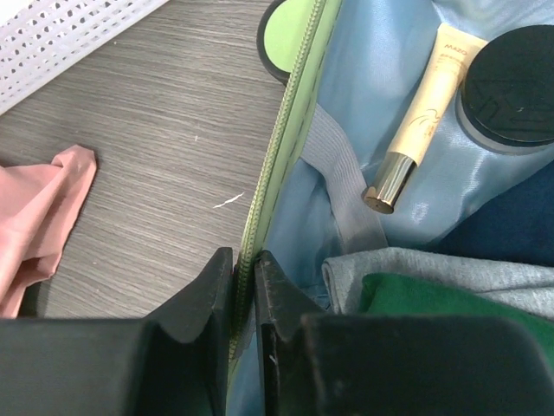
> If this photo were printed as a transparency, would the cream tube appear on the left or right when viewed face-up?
right
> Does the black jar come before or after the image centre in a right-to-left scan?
before
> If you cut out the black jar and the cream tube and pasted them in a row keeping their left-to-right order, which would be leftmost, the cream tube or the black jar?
the cream tube
